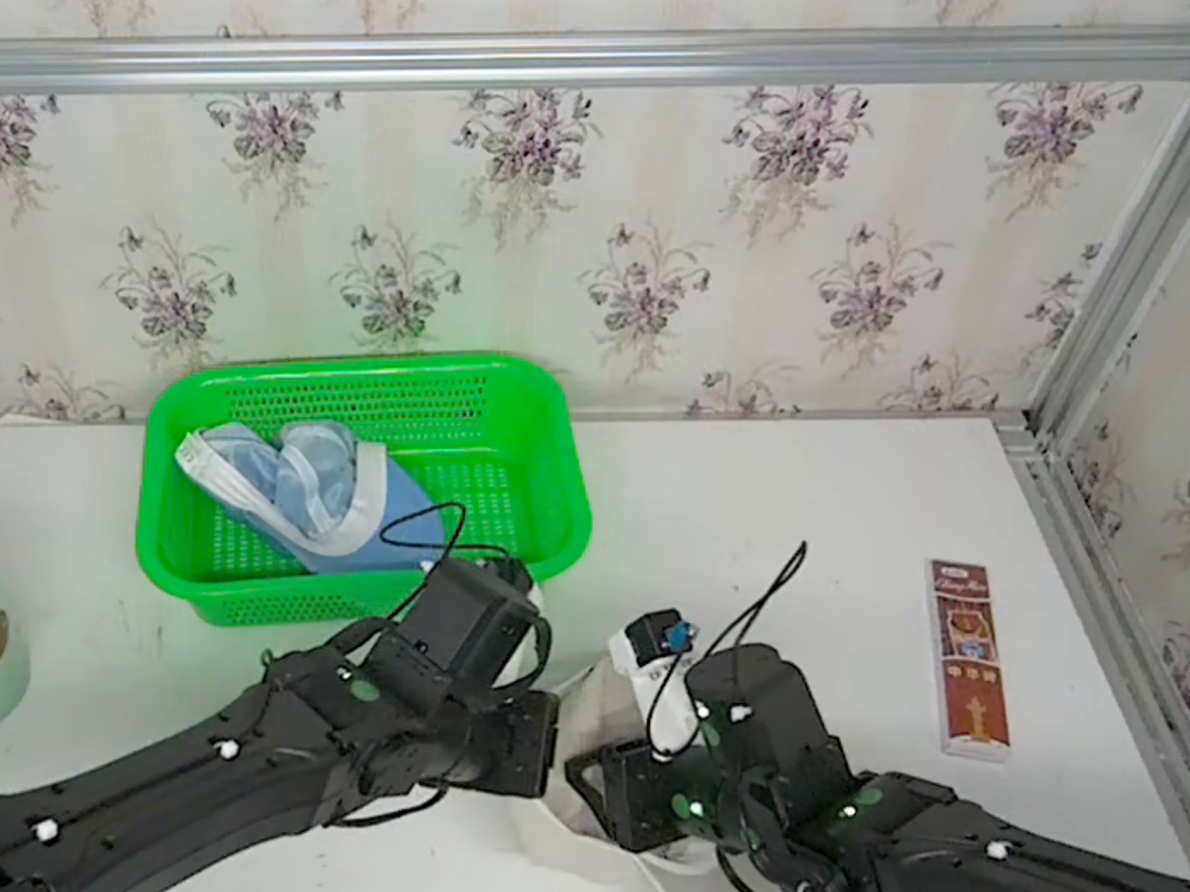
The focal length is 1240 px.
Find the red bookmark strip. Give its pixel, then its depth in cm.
(971, 688), 102.2 cm
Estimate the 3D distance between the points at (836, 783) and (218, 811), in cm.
35.9
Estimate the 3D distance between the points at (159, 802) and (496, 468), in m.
0.71
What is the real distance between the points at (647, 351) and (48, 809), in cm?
86.3
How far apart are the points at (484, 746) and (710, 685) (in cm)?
13.5
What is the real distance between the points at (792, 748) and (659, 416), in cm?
63.3
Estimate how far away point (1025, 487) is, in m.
1.20
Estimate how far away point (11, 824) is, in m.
0.48
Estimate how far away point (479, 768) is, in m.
0.74
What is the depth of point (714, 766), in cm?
72.1
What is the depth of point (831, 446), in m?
1.23
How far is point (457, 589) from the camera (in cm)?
66.6
